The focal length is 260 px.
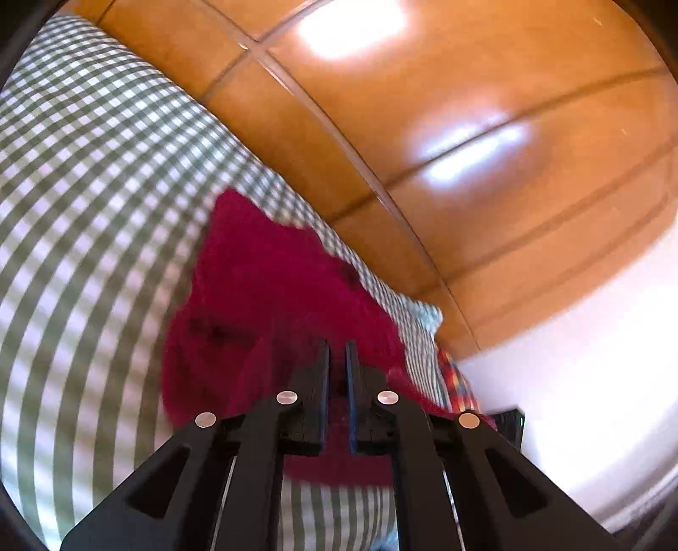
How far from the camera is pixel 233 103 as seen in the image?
14.54 inches

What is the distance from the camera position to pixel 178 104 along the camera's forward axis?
26.8cm

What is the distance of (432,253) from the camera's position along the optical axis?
2.252 feet

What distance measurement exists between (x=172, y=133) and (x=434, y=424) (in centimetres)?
39.2

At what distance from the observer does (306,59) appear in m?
0.330

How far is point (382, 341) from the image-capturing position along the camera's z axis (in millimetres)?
458

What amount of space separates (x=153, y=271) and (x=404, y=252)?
1.965 ft

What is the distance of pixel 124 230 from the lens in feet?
0.558

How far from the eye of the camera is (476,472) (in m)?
0.047

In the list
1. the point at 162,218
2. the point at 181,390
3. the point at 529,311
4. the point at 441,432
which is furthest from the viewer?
the point at 529,311

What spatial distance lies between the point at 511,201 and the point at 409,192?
29.4 centimetres

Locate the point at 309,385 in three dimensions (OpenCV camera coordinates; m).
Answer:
(-0.011, 0.037, 0.090)

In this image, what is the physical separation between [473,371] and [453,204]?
104.7 centimetres

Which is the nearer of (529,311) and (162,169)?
(162,169)

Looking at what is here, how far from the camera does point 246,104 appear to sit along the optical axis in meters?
0.376

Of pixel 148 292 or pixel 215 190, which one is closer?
pixel 148 292

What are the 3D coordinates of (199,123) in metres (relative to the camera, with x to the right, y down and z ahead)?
(-0.210, -0.240, 0.300)

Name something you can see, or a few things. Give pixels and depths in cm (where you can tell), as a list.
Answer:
- plaid fabric [456,381]: 81.0 cm
- bright white wall [572,360]
- green-and-white checked cloth [84,203]
- small dark red garment [271,288]: 28.6 cm
